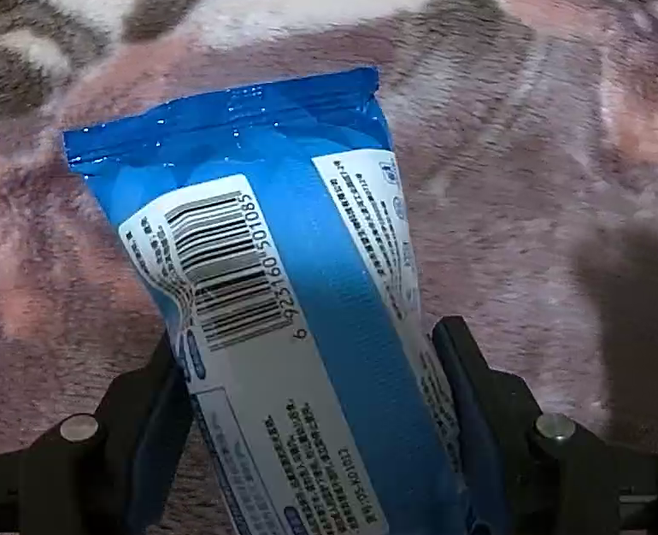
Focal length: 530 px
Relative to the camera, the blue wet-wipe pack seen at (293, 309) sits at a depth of 9.1 centimeters.
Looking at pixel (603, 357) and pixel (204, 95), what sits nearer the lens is pixel (204, 95).
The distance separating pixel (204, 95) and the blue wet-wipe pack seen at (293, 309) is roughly 5.0 centimeters.
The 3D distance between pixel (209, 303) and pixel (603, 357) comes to 14.6 centimeters.
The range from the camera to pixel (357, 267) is 9.6 centimeters.
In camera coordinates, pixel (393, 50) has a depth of 19.8 centimeters.
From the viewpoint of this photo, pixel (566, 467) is 6.9 centimeters away.
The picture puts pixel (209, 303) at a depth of 9.0 centimeters.
